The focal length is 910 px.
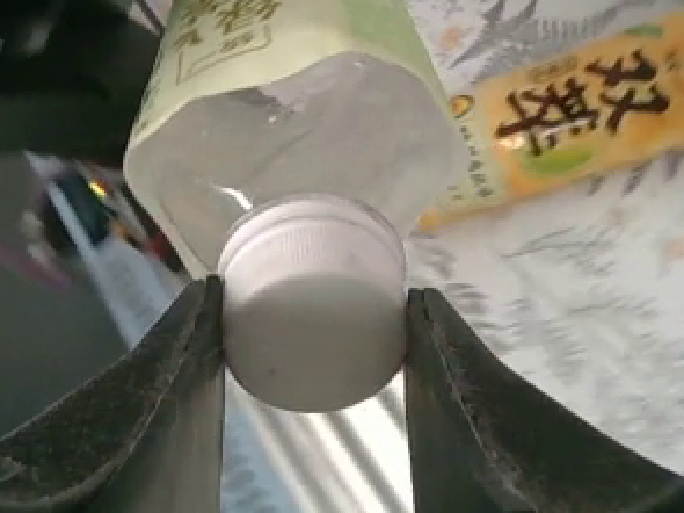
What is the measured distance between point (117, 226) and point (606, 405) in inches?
12.68

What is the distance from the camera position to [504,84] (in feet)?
1.400

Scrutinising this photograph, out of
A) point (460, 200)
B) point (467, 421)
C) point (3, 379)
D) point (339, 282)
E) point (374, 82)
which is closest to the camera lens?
point (467, 421)

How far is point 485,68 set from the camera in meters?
0.499

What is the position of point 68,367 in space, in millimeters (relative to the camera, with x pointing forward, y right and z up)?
(587, -175, -70)

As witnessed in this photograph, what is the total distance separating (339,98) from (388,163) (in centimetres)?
1.8

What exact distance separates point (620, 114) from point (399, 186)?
24.6 centimetres

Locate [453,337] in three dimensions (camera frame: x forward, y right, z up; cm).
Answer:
(12.3, 1.5, -1.1)

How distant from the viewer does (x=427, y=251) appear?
49.1 centimetres

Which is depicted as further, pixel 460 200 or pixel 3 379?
pixel 3 379

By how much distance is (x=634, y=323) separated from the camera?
43.5 cm

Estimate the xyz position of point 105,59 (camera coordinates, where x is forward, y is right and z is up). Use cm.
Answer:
(26.4, -7.0, 5.8)

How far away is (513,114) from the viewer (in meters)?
0.419

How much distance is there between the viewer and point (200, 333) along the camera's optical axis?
0.126 meters

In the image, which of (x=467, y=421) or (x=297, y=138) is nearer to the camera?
(x=467, y=421)

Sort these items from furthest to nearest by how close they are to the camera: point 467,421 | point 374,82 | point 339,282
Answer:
1. point 374,82
2. point 339,282
3. point 467,421

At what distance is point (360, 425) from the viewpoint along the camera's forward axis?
0.291 feet

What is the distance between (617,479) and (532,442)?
0.055 meters

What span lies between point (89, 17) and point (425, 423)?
8.64 inches

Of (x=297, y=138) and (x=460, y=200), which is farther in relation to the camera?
(x=460, y=200)

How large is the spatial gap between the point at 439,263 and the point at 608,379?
105 millimetres

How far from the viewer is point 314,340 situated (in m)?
0.116

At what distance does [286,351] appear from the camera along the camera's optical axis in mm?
111
